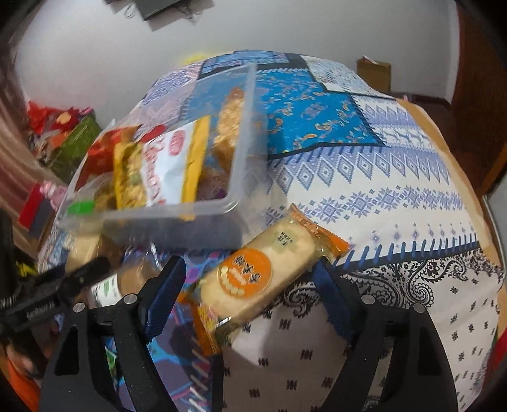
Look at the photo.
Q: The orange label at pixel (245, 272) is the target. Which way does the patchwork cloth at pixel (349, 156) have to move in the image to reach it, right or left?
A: Left
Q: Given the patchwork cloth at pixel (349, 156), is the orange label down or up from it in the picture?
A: Down
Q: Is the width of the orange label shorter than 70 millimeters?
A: Yes
